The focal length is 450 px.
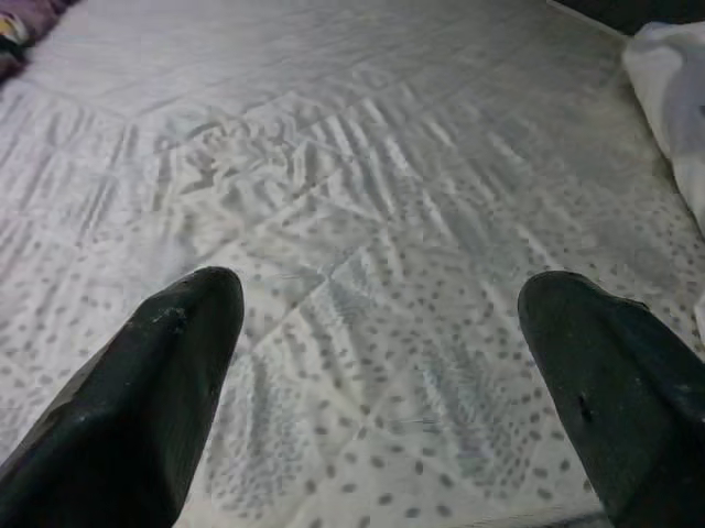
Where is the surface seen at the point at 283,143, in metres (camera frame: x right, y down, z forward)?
(-0.089, -0.148, 0.549)

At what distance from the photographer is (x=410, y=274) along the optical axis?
0.39 m

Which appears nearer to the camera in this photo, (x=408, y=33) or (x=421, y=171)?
(x=421, y=171)

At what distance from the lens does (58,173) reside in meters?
0.48

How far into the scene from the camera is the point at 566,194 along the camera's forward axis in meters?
0.51

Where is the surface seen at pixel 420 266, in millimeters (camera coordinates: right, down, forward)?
(57, 2, 400)

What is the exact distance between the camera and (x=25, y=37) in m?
0.71

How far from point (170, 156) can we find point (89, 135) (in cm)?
11.4

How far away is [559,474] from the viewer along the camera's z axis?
272mm

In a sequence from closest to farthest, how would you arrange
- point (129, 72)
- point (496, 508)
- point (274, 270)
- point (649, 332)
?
point (649, 332) → point (496, 508) → point (274, 270) → point (129, 72)

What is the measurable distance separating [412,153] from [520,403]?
34.2cm

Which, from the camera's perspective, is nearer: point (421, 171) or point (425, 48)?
point (421, 171)

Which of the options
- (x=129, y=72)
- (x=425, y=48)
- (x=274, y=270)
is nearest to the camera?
(x=274, y=270)

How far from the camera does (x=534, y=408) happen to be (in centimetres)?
30.3

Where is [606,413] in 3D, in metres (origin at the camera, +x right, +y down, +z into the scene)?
(0.040, 0.024, 0.070)

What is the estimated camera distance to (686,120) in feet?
1.76

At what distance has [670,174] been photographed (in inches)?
22.34

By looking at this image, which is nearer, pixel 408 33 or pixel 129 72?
pixel 129 72

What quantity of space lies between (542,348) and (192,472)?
7.2 centimetres

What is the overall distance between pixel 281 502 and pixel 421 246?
0.816 feet

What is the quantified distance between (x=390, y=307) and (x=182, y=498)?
11.53 inches

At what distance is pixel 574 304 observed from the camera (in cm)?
8.0

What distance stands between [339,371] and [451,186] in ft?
0.90
